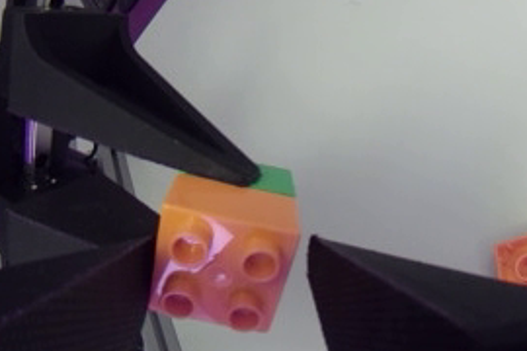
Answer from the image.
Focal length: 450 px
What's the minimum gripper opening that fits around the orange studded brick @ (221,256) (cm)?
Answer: 3.1 centimetres.
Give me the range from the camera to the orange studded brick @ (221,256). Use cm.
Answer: 9.7 centimetres.
